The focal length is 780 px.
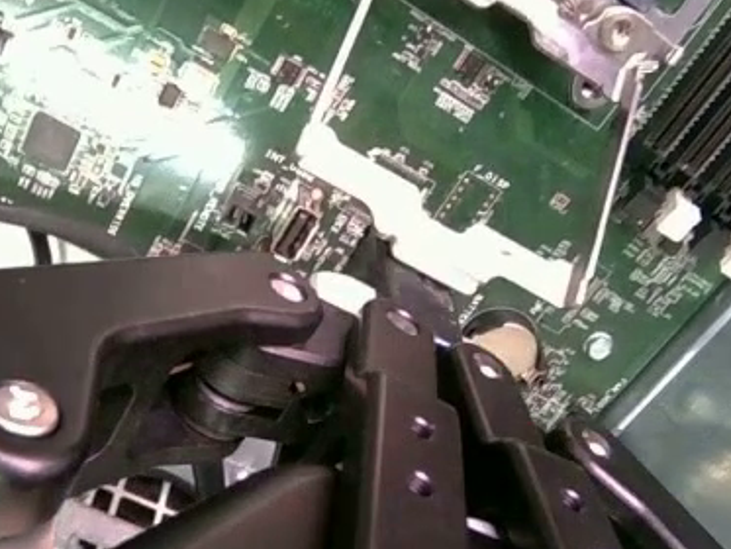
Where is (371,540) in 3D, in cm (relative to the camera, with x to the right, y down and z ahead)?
(0.1, 2.4, 7.0)

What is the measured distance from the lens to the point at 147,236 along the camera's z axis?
19.1 centimetres

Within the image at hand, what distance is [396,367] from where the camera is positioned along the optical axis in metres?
0.108

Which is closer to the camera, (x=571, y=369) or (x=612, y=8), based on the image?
(x=612, y=8)

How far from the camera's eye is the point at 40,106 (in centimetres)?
17.6

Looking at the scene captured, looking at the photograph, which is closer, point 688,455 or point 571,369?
point 688,455

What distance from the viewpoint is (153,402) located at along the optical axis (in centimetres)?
10.6

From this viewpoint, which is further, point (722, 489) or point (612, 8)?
point (722, 489)

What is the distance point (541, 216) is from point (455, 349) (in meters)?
0.078

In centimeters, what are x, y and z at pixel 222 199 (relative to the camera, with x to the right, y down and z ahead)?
(-3.5, -1.8, 18.8)

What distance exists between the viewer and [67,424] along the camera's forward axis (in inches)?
2.75

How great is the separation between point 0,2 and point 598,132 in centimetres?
13.6

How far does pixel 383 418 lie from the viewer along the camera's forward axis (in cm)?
9.0

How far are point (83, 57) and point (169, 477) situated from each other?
12.1cm

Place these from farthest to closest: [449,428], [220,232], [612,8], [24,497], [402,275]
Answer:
[220,232] → [612,8] → [402,275] → [449,428] → [24,497]

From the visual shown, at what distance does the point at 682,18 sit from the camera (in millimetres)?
174

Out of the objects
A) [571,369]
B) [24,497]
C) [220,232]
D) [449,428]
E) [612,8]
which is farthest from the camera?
[571,369]

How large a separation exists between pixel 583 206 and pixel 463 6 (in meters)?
0.056

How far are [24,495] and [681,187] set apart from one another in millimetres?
162

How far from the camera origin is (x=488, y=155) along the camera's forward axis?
0.187 m

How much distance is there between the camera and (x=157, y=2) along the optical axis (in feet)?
0.551

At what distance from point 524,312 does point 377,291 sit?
0.256 ft

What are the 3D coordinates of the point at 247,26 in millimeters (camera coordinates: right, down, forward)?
(-26, -53, 171)
